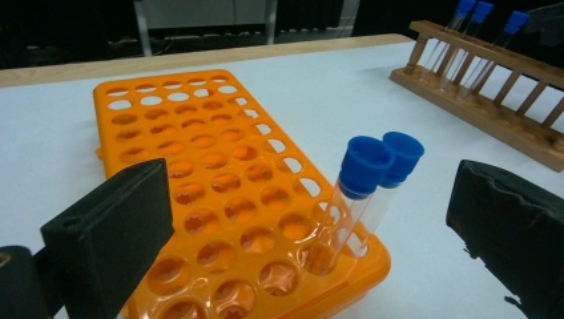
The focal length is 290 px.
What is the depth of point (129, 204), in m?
0.06
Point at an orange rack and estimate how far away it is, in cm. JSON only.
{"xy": [186, 117], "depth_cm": 22.6}
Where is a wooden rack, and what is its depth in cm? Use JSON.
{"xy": [530, 136], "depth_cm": 33.6}
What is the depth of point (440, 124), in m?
0.36
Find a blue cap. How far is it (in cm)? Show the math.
Pixel: (407, 149)
Opposite edges: (401, 182), (404, 133)
Span in pixels = √((404 − 401)² + (182 − 133)²) = 49 px
Actual span ≈ 2.0 cm
Depth = focal length × actual span / span in pixels = 290 × 2.0 / 49 = 11.8 cm
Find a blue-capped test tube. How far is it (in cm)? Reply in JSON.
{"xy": [518, 19], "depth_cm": 31.5}
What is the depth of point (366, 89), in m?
0.41
